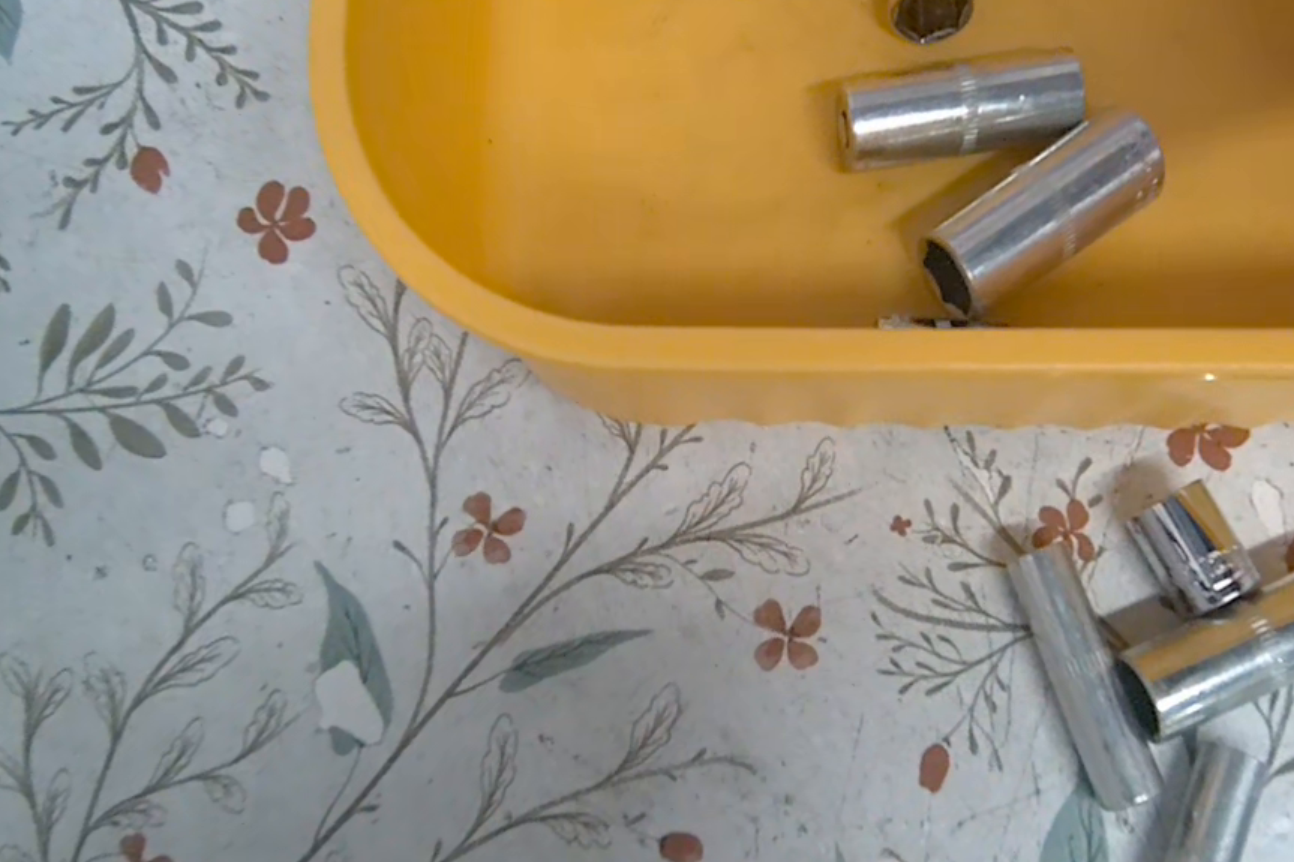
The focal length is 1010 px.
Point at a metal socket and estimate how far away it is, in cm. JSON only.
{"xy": [1089, 182], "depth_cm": 19.9}
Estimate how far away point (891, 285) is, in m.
0.21
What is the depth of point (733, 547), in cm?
20.0
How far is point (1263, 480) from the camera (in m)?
0.20
